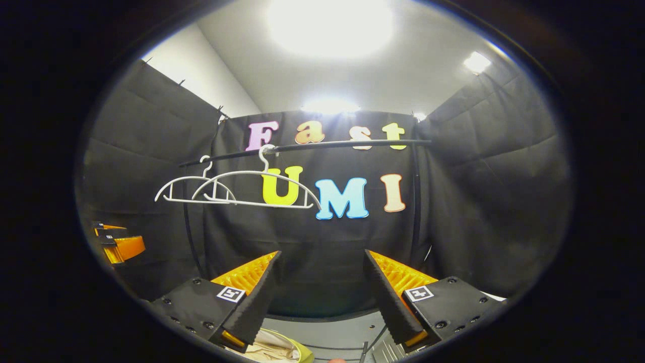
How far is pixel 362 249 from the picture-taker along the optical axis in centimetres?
101.6

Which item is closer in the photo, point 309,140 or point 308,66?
point 309,140

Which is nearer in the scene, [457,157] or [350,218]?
[457,157]

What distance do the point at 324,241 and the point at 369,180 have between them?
58.7 centimetres

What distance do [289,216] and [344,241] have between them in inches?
16.45

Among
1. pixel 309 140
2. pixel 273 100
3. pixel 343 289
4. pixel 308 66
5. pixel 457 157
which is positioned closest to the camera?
pixel 457 157

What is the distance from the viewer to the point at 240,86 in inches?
94.07

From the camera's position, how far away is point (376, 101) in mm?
2801

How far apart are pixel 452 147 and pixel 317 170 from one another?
3.200 ft

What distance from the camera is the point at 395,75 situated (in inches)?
79.59

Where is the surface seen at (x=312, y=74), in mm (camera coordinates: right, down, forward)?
(-204, -2232, 2219)

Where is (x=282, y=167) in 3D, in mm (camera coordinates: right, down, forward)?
(-316, -161, 1215)

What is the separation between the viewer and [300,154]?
4.070 ft

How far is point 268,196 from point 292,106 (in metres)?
2.92

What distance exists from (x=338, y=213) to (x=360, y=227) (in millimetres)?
189

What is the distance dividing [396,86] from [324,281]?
3.47 meters

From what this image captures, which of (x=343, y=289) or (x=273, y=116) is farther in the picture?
(x=273, y=116)

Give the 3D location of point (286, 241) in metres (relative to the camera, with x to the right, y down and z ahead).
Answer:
(-0.249, 0.423, 1.000)

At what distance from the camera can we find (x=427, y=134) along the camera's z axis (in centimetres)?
104.4

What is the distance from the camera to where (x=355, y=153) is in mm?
1221

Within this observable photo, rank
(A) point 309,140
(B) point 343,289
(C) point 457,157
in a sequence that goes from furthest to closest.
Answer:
(A) point 309,140
(B) point 343,289
(C) point 457,157

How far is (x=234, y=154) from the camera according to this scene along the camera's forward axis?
0.50 m

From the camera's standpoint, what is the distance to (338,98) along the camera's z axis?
112.63 inches
